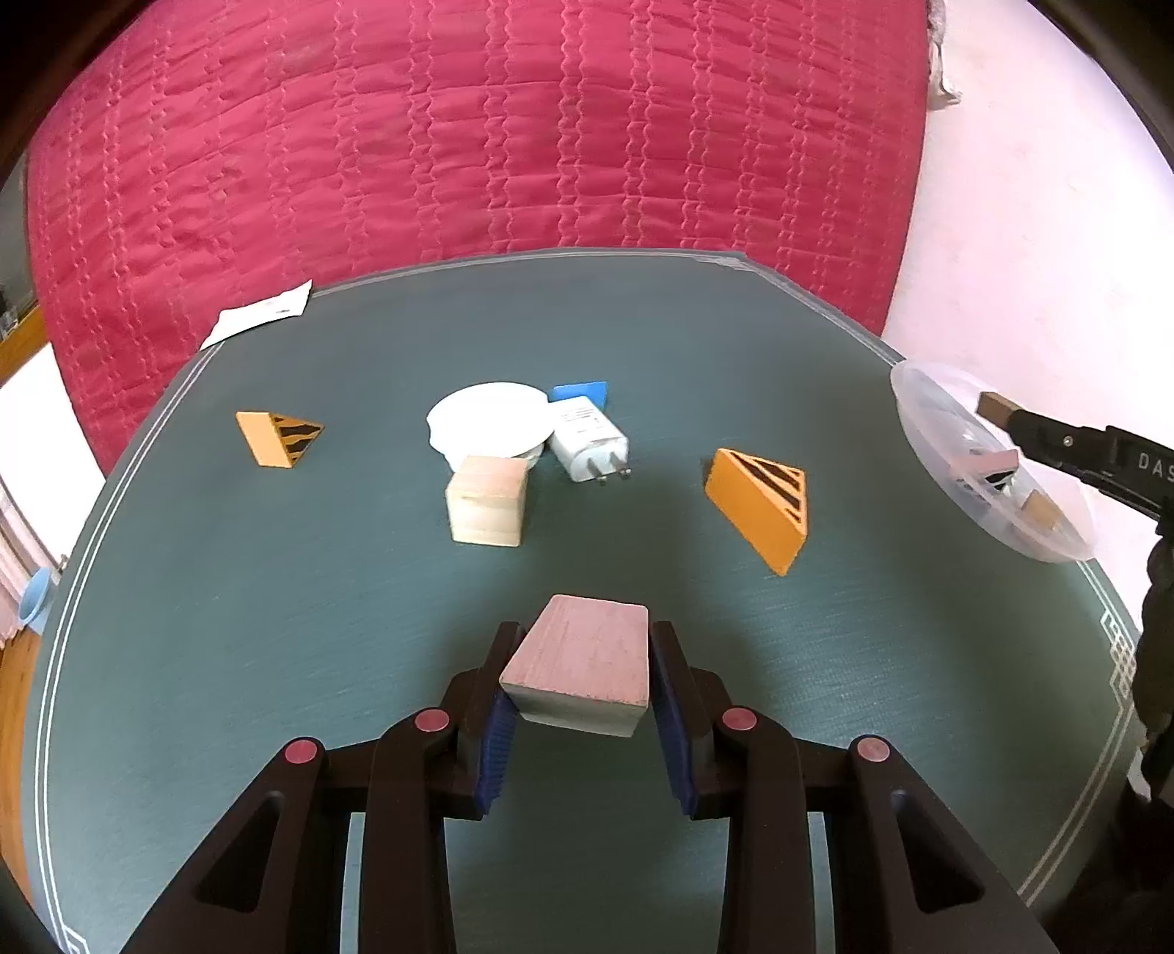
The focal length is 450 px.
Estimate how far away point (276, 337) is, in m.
0.359
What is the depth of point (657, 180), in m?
0.535
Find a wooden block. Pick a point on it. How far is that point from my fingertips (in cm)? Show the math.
Where the fingertips would meet: at (590, 634), depth ≈ 13.1 cm
Wooden block: at (577, 671), depth ≈ 8.9 cm
Ahead = object depth - fingertip depth = 8.9 - 13.1 = -4.2 cm
Right of the fingertips ≈ -0.3 cm
Down from the fingertips ≈ -0.3 cm
Distance = √(ahead² + right² + down²) = √((-4.2)² + (-0.3)² + (-0.3)²) = 4.2 cm
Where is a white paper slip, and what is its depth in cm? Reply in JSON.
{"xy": [291, 303], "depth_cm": 41.7}
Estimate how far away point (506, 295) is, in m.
0.407
